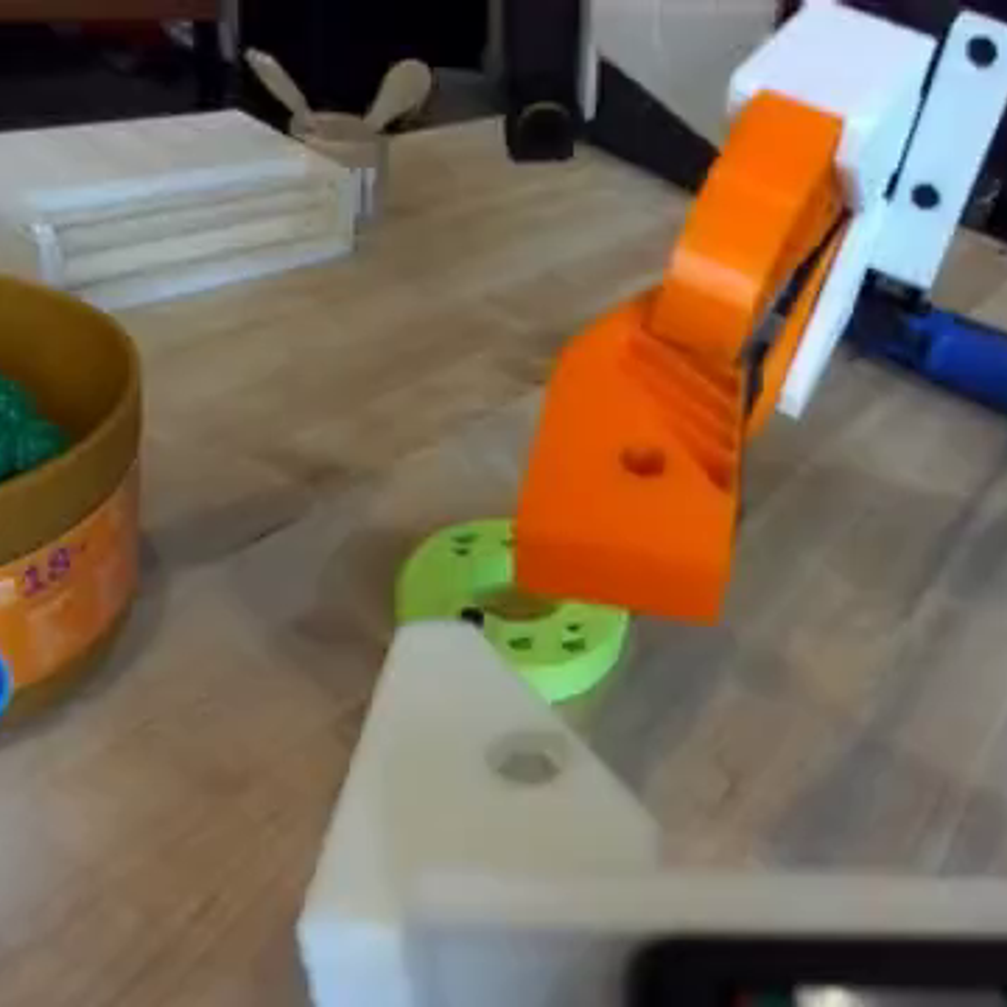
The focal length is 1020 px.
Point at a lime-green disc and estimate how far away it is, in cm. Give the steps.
Pixel: (560, 639)
Edge pixels: (415, 551), (618, 658)
Size in pixels = sqrt((618 - 415)^2 + (658 - 551)^2) = 229 px
Real size ≈ 9.0 cm
Distance = focal length * real size / size in pixels = 1020 * 9.0 / 229 = 40.1 cm
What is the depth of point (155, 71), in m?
3.253
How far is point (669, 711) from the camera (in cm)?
38.4
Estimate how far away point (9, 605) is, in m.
0.282
